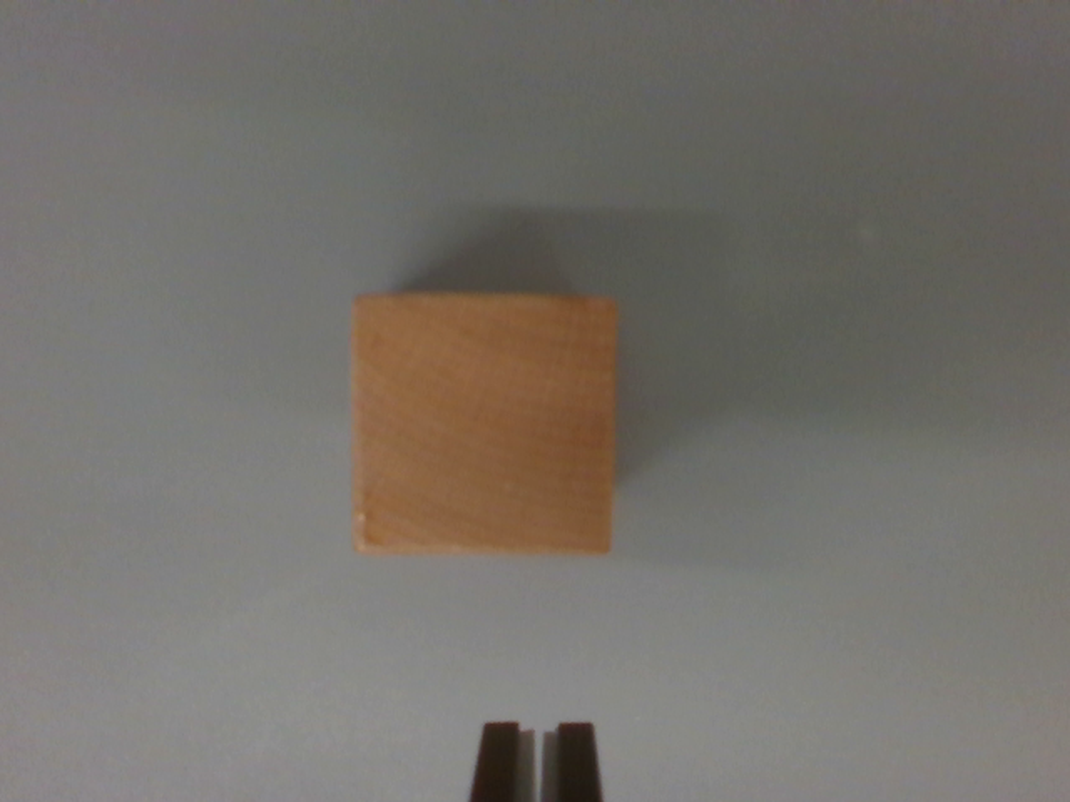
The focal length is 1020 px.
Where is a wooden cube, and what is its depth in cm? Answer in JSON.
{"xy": [485, 393], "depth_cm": 16.7}
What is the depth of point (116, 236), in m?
0.20
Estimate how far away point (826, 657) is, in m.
0.22
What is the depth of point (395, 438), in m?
0.17
